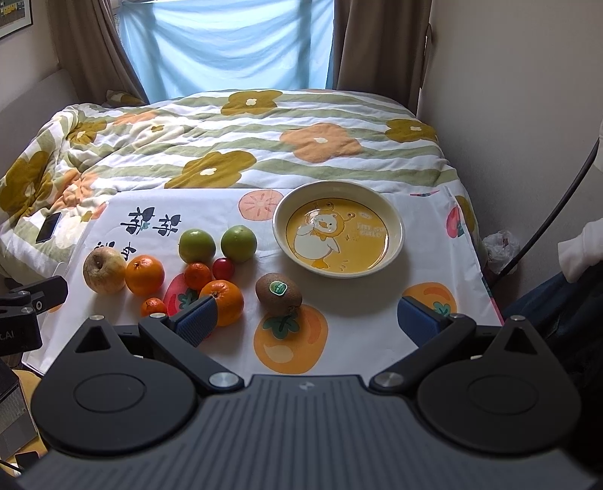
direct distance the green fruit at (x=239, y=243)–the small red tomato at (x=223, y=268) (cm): 4
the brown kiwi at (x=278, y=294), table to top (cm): 4
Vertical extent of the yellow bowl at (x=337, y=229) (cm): 3
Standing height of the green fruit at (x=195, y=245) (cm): 5
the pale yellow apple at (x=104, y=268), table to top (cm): 6
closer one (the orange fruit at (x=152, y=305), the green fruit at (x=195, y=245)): orange fruit
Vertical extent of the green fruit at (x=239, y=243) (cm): 4
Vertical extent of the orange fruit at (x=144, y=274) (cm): 5
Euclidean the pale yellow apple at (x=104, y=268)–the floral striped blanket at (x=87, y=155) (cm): 94
